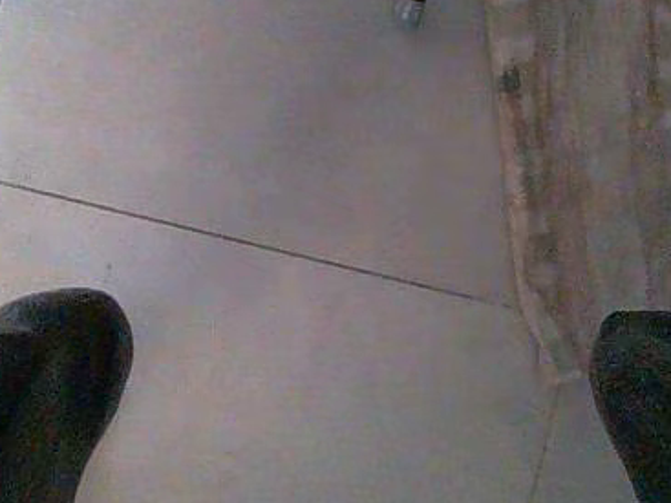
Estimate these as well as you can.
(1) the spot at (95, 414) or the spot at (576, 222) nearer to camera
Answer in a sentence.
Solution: Looking at the spot at (95, 414) and the spot at (576, 222), the camera sits closer to the spot at (95, 414).
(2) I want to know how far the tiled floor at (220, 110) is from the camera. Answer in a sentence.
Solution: The camera depth at the tiled floor at (220, 110) is 0.639 m.
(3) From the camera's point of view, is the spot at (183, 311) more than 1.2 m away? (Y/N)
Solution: N.
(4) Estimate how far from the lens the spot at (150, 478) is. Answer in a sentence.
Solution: The spot at (150, 478) lies at roughly 0.645 m from the camera.
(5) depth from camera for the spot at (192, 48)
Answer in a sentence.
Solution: The spot at (192, 48) is at a depth of 0.631 m.
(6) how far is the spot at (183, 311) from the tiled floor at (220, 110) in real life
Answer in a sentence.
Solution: A straight line from the tiled floor at (220, 110) to the spot at (183, 311) would be 0.178 m long.
